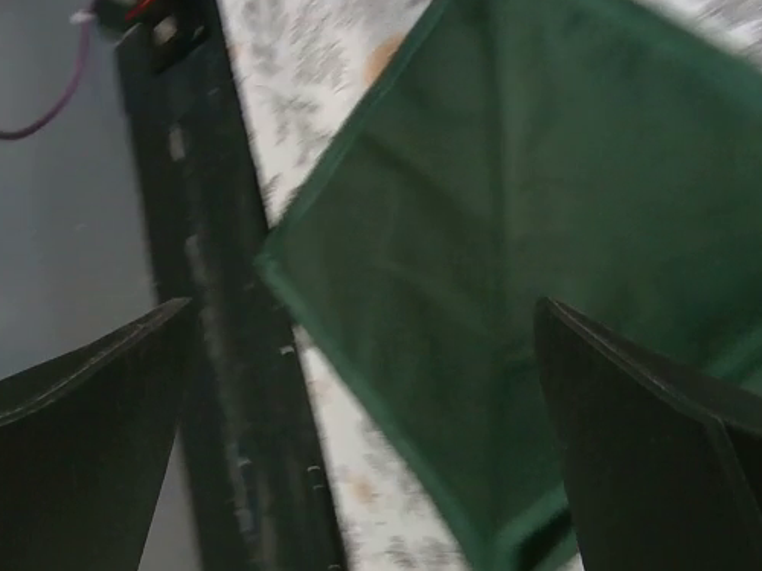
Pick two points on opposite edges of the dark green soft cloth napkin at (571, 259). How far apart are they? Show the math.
True span ≈ 24.2 cm
Opposite edges: (424, 485), (712, 47)
Span in pixels = √((712 - 424)² + (485 - 47)²) = 524 px
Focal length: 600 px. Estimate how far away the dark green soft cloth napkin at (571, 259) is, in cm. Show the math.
Depth = focal length · true span / span in pixels = 600 · 24.2 / 524 = 27.7 cm
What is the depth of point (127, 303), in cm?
46.8
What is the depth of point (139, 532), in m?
0.113
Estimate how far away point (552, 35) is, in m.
0.282
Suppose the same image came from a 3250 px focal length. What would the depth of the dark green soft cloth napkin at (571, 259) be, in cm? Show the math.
Depth = focal length · true span / span in pixels = 3250 · 24.2 / 524 = 150.1 cm
